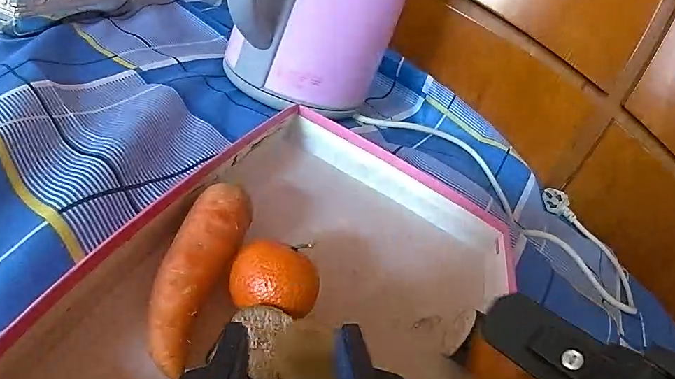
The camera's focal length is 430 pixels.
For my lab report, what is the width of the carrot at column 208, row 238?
2.4 cm
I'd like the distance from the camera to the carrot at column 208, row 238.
18.0 cm
